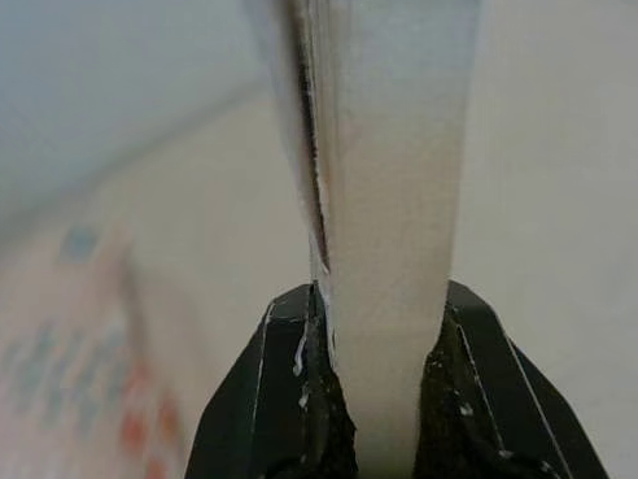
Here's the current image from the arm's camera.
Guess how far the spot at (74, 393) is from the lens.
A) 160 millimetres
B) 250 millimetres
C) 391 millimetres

C)

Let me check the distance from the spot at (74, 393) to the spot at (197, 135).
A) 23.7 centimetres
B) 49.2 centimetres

B)

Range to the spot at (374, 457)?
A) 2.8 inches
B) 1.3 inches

A)

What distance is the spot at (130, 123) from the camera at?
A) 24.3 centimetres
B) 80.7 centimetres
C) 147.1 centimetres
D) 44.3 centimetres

B)

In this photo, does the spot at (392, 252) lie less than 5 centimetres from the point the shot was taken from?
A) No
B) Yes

A)

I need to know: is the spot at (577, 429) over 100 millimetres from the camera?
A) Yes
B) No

B)

